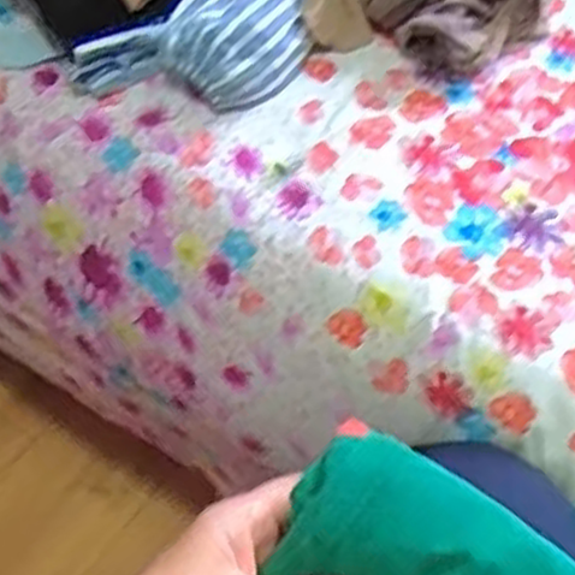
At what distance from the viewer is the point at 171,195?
0.672 metres

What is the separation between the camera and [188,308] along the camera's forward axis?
26.59 inches

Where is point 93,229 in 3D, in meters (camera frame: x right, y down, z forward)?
(-0.149, -0.045, 0.711)

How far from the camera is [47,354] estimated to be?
0.867 meters

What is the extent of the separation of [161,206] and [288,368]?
0.155 metres

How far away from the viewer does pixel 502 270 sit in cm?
57.7

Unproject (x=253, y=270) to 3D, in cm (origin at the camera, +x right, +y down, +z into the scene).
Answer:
(-2.3, -1.2, 63.9)

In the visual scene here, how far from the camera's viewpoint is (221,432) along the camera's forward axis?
721mm

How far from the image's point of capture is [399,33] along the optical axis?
2.248ft

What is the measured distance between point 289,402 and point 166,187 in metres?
0.183

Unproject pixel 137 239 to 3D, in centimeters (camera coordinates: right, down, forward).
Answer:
(-11.2, -3.6, 68.9)

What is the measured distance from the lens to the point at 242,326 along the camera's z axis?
2.142ft

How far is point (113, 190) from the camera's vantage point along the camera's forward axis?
0.695 m

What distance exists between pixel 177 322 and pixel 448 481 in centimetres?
34.1

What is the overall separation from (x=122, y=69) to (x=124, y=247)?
141 mm

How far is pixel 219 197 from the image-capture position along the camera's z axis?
2.163ft
